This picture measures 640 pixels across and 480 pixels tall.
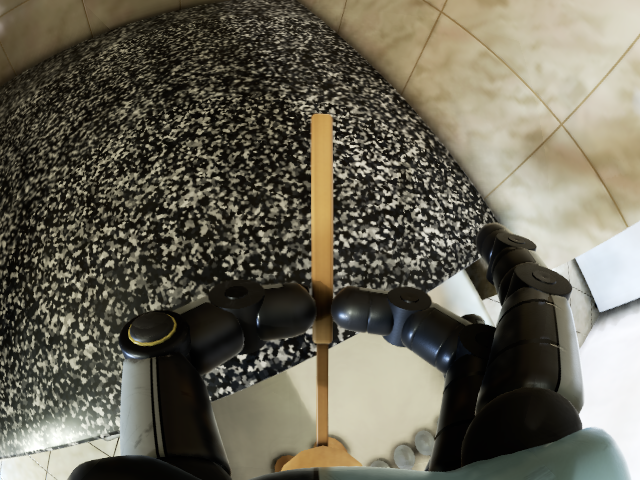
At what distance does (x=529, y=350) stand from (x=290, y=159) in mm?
295

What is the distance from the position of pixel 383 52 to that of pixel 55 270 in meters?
0.527

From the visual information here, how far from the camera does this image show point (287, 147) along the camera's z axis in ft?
1.043

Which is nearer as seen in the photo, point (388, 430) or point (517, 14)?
point (517, 14)

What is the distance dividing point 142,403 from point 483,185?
1.312 ft

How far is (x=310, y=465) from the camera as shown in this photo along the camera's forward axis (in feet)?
0.402

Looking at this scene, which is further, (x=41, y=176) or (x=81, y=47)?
(x=81, y=47)

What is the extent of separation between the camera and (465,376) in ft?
0.272

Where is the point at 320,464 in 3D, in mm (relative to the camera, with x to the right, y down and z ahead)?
(0, 118, 123)

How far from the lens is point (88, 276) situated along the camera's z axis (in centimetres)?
21.9

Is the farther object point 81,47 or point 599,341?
point 599,341

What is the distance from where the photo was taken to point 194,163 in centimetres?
28.9

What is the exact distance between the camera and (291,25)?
0.452 meters

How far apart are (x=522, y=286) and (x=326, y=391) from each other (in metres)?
0.104

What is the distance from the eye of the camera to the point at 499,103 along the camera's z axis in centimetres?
26.9

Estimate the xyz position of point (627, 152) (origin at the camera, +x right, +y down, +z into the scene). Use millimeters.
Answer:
(281, -80, 153)

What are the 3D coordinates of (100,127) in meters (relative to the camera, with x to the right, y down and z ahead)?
(-0.286, -0.147, 0.289)

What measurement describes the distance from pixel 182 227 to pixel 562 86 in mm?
400

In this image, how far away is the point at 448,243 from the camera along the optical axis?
303mm

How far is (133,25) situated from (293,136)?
19.08 inches

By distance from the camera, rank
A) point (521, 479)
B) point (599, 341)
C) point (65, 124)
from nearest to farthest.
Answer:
point (521, 479), point (65, 124), point (599, 341)

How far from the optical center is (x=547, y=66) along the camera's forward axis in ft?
0.640

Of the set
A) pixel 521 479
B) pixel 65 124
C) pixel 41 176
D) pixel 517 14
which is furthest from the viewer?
pixel 65 124
